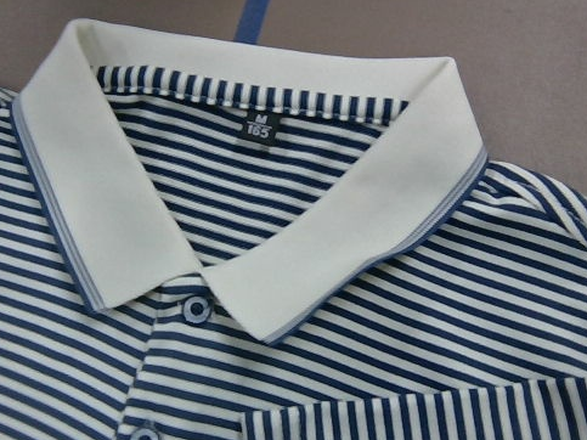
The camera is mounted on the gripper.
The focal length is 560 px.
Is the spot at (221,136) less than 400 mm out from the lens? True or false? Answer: true
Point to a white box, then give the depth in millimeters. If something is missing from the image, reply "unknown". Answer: unknown
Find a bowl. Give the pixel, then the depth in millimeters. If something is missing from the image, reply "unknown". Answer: unknown
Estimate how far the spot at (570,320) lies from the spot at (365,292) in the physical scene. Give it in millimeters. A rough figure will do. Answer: 76 mm
